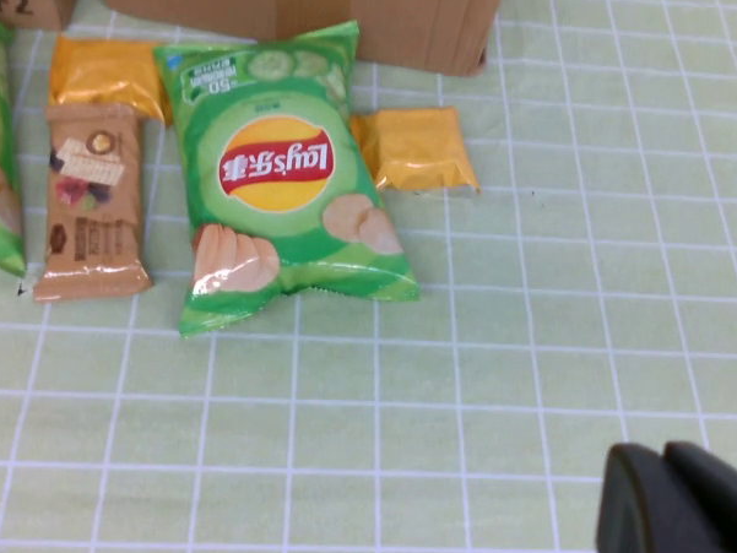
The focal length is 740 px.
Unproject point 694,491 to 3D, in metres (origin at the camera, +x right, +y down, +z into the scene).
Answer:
(0.042, 0.028, 0.097)

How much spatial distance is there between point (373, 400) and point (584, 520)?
0.132m

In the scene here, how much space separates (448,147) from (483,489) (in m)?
0.219

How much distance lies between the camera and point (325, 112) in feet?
1.465

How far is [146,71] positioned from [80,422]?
23.3 centimetres

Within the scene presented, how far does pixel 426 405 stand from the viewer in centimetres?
42.6

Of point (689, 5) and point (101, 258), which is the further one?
point (689, 5)

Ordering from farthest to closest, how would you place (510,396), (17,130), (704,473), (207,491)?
(17,130)
(510,396)
(207,491)
(704,473)

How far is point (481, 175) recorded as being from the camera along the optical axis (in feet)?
1.680

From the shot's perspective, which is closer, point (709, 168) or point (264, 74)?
point (264, 74)

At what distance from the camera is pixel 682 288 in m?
0.486

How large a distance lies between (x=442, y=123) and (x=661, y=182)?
6.39 inches

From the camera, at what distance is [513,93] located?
553 mm

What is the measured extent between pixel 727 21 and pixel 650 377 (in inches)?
13.41

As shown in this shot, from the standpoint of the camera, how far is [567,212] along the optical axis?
19.87 inches

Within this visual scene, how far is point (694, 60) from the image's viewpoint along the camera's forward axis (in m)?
0.593

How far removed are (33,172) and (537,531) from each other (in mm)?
371

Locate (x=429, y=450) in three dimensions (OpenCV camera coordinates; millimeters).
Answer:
(34, 97, 413)

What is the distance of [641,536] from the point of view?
0.094 metres

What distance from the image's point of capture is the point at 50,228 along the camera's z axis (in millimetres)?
436

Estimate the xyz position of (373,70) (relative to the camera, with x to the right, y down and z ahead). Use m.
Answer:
(0.004, -0.150, 0.548)

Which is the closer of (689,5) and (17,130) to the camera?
(17,130)

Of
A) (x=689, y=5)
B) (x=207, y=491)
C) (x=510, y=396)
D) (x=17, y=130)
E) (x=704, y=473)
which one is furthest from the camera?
(x=689, y=5)
